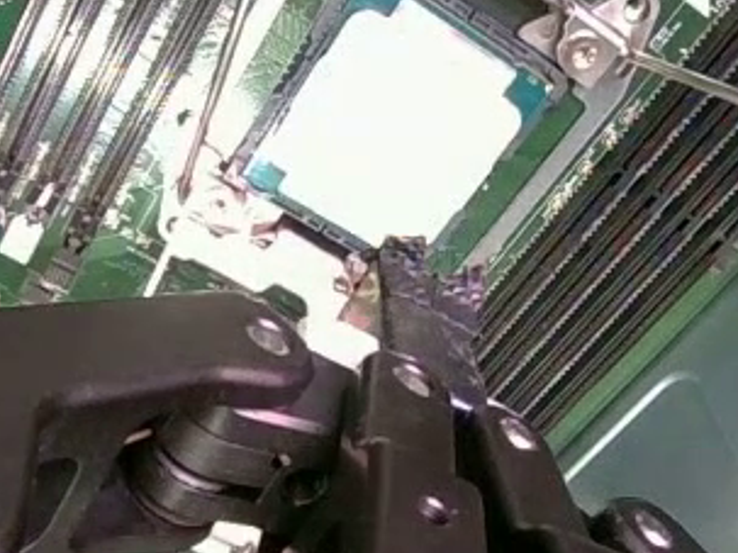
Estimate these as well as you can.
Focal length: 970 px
closer to camera: the point at (349, 468) or the point at (208, 23)?
A: the point at (208, 23)
B: the point at (349, 468)
Answer:
B: the point at (349, 468)
closer to camera: the point at (388, 534) or the point at (697, 264)?
A: the point at (697, 264)
B: the point at (388, 534)
Answer:
B: the point at (388, 534)
What's the straight distance from the point at (483, 32) over to the point at (259, 142)?
A: 0.036 meters
B: 0.052 meters
Answer:
B: 0.052 meters
What's the distance to the point at (483, 32) from the camera position?
A: 0.673 meters
B: 0.111 meters
C: 0.203 meters
D: 0.369 meters
Answer:
C: 0.203 meters
camera to the point at (64, 215) distance pls
A: 0.216 meters
B: 0.463 meters
C: 0.991 meters
D: 0.101 meters
Answer:
A: 0.216 meters
